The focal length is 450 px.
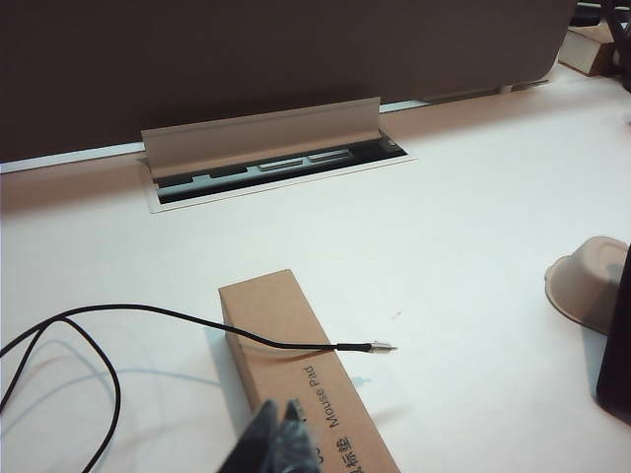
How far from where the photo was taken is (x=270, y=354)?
334 mm

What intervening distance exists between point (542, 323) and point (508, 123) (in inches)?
18.20

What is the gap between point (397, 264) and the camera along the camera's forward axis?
0.511 m

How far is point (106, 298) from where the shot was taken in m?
0.453

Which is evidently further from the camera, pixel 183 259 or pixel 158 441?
pixel 183 259

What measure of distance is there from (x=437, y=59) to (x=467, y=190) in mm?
272

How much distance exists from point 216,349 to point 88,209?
10.96 inches

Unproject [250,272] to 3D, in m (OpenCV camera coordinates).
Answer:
(-0.080, 0.038, 0.489)

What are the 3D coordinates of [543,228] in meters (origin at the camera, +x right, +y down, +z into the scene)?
(0.281, -0.012, 0.576)

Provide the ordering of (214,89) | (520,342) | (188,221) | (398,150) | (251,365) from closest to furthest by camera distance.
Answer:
(251,365) < (520,342) < (188,221) < (214,89) < (398,150)

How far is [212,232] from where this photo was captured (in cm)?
53.7

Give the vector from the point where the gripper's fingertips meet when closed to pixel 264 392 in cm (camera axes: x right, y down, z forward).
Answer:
(-3.2, 7.0, 21.6)

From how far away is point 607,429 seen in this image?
1.224ft

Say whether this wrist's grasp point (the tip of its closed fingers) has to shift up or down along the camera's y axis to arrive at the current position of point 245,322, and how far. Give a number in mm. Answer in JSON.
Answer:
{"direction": "down", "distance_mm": 30}

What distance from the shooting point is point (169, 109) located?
62.9cm

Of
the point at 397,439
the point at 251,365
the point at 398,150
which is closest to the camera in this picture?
the point at 251,365

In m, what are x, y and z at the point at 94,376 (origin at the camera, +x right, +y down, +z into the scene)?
(-0.197, 0.120, 0.386)

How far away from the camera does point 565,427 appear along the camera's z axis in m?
0.373

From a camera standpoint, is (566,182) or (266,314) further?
(566,182)

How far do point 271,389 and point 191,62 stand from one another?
18.25 inches

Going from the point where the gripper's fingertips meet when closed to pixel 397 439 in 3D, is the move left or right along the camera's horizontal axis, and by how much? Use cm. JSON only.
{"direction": "right", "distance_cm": 6.8}

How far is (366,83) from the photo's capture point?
736 mm

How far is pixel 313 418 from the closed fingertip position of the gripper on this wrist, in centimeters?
21.9

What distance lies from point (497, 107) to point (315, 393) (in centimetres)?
72.5

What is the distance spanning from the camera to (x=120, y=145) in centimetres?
67.0

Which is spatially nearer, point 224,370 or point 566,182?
point 224,370

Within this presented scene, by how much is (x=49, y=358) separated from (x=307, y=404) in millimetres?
249
